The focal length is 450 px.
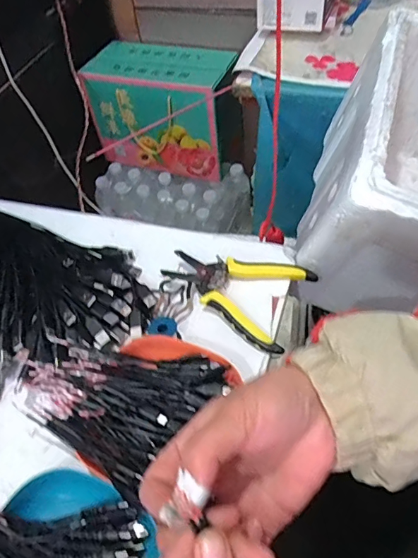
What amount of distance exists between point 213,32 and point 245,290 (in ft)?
2.278

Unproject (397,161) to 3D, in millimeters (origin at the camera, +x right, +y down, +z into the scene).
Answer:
(308, -191, 726)

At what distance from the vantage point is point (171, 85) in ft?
2.940

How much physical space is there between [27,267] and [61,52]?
0.586 metres

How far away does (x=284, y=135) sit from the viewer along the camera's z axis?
2.558ft

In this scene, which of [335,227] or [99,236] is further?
[99,236]

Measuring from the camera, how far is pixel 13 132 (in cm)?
81.3

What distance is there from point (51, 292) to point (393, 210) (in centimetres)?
35.8

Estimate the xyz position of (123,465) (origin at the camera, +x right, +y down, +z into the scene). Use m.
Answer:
(-0.069, 0.151, 0.360)

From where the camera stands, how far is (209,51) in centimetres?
95.7

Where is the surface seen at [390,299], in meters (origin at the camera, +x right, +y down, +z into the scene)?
(0.212, 0.023, 0.520)

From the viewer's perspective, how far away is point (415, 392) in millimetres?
246

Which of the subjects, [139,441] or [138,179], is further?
[138,179]

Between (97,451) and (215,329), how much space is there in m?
0.170

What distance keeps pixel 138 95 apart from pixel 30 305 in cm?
63.6

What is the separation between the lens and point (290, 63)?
0.745m

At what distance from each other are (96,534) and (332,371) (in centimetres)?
21.9

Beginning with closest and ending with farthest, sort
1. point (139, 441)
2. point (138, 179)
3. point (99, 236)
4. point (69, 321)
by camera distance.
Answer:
point (139, 441) < point (69, 321) < point (99, 236) < point (138, 179)

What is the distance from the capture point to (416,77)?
0.618 meters

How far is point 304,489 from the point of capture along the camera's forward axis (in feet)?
0.855

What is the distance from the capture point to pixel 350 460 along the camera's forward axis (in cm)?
25.6

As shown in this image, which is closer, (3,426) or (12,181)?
(3,426)

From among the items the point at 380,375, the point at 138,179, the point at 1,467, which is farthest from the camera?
the point at 138,179
